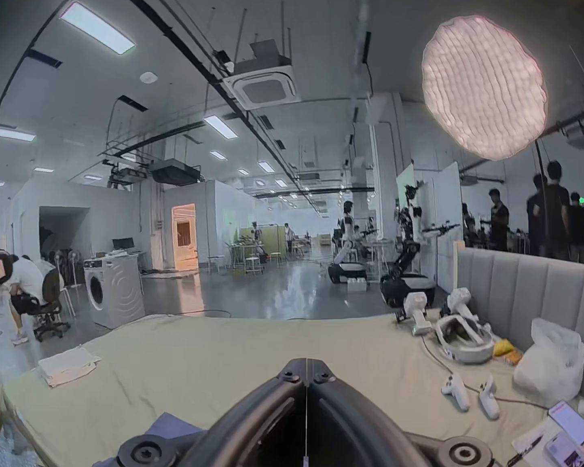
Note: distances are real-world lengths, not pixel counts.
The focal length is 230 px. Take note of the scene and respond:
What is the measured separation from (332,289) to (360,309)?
1.226m

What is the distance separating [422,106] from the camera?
6.108 meters

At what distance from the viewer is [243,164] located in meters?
8.238

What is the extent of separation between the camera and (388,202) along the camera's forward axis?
5.884 meters

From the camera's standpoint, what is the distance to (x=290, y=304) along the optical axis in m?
3.109

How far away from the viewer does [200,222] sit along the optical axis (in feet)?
24.304

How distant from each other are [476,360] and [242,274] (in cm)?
588.5

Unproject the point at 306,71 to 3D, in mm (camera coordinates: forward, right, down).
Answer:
(5081, 302, -4251)

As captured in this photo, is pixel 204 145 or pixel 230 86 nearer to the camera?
pixel 230 86

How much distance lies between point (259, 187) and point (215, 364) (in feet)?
26.518

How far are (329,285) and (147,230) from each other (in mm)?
6529

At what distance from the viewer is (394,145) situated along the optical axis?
19.340 ft

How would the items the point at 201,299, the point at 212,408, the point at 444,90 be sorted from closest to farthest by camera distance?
the point at 212,408 < the point at 444,90 < the point at 201,299

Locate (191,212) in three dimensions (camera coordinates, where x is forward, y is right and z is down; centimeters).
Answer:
(759.8, -353.1, -78.0)

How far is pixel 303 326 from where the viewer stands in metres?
1.085

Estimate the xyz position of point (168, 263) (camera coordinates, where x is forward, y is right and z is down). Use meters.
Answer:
(7.464, -4.460, 0.949)

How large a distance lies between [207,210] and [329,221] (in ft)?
13.559

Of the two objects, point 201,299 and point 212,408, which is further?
point 201,299

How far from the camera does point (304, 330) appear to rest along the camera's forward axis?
1037mm

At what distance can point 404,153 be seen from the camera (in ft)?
19.172

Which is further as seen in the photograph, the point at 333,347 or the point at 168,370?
the point at 333,347

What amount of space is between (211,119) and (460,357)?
16.544 ft

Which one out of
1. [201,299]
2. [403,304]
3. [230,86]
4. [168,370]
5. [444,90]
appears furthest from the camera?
[201,299]
